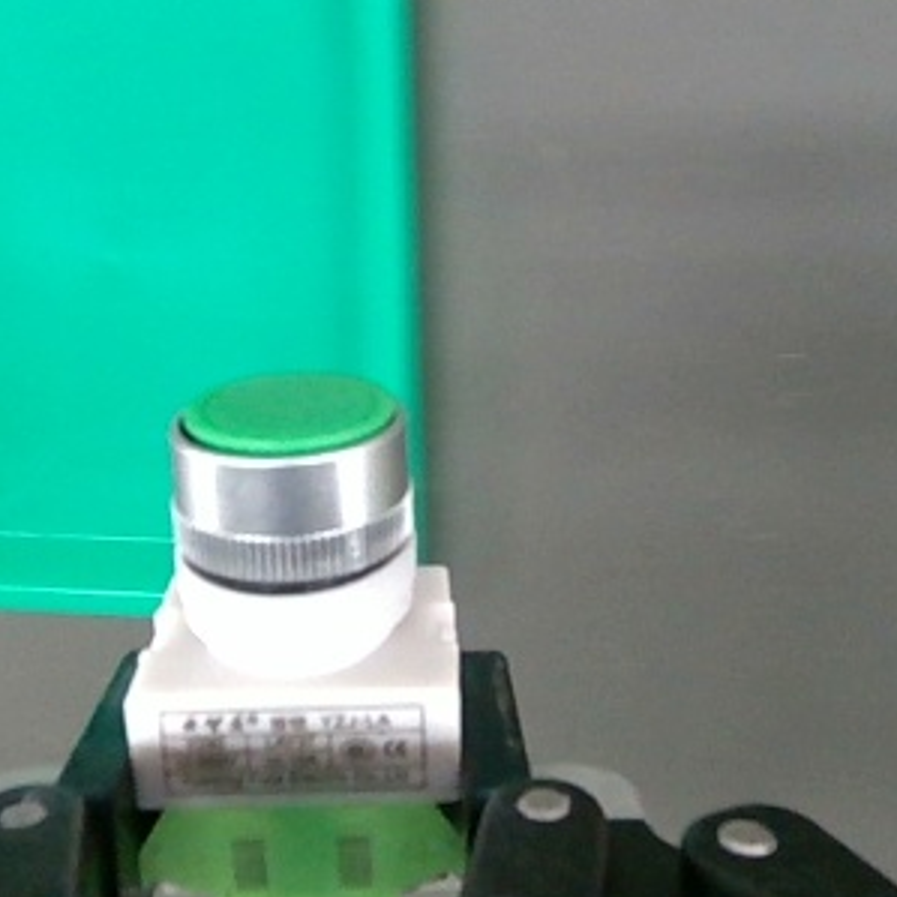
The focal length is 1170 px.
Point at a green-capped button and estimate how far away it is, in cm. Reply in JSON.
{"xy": [277, 418], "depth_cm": 14.2}
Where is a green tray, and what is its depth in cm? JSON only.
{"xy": [85, 91], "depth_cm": 47.5}
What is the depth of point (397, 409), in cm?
14.7
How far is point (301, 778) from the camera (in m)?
0.133
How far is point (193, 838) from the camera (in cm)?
13.5
